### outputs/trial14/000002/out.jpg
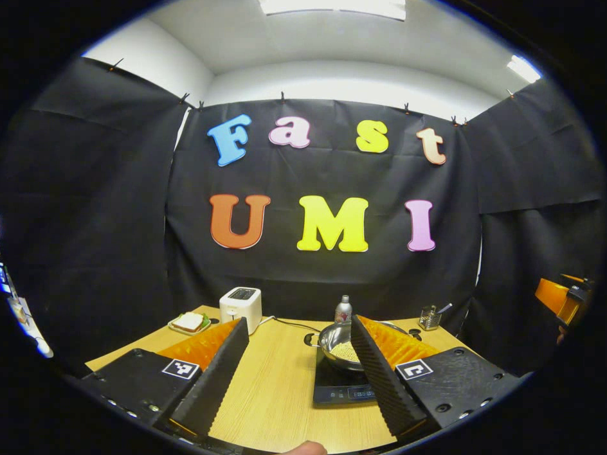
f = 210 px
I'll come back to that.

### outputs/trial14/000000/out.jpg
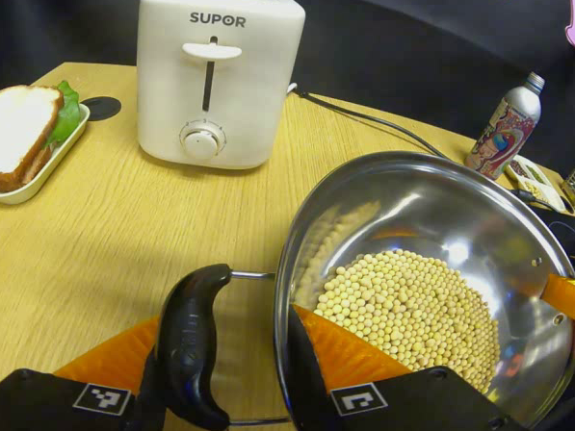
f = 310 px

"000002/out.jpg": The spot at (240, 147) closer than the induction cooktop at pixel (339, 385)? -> no
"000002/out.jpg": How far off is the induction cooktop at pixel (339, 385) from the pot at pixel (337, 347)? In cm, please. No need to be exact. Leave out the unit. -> 14
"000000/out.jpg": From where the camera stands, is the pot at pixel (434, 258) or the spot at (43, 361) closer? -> spot at (43, 361)
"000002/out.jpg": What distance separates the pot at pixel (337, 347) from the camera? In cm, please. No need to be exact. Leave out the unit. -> 45
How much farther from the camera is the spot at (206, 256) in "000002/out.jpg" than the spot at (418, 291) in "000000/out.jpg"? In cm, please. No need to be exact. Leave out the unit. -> 70
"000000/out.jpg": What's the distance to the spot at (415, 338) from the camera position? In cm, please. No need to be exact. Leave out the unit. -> 18
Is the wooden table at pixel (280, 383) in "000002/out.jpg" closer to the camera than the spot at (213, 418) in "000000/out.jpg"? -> no
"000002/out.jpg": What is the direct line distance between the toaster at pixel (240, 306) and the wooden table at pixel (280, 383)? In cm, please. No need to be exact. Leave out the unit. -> 31
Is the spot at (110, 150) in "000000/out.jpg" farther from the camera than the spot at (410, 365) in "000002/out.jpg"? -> yes
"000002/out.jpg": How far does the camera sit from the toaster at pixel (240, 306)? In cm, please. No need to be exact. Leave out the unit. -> 61
